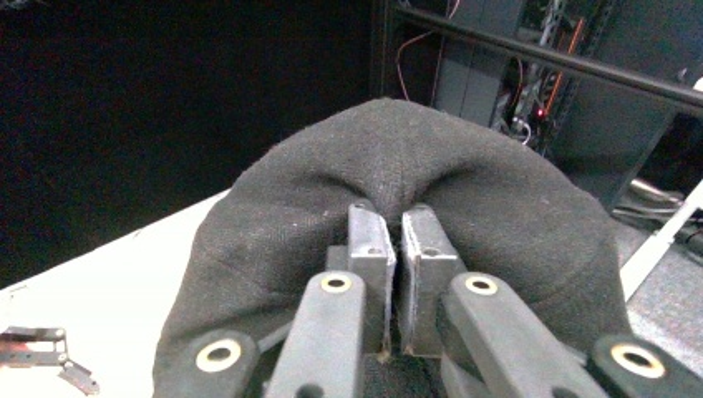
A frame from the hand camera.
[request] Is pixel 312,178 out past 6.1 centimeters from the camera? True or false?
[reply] True.
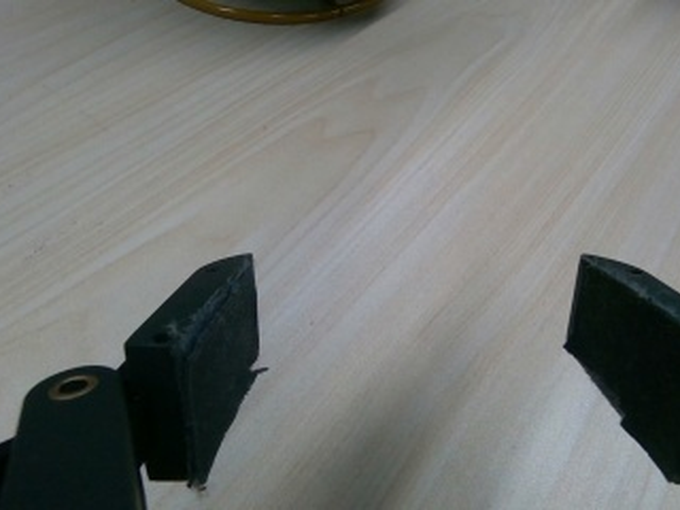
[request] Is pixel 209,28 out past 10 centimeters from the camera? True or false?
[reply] True.
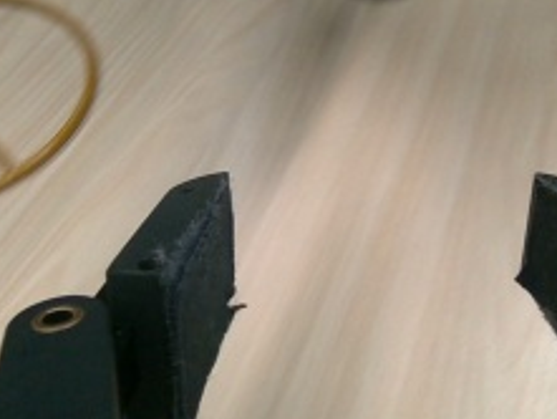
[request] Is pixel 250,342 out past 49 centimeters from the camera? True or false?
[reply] False.
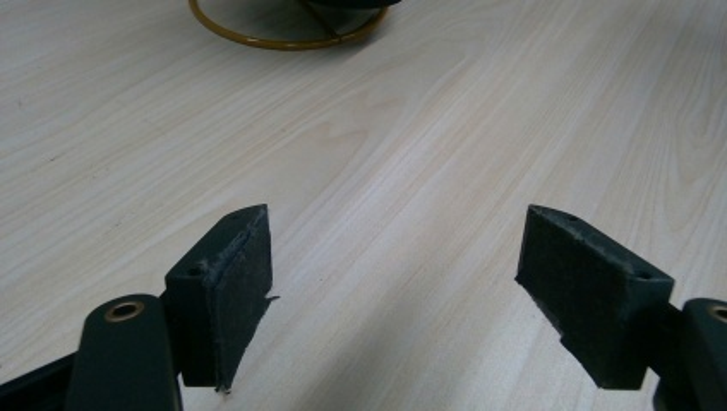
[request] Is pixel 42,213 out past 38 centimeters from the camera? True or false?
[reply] False.
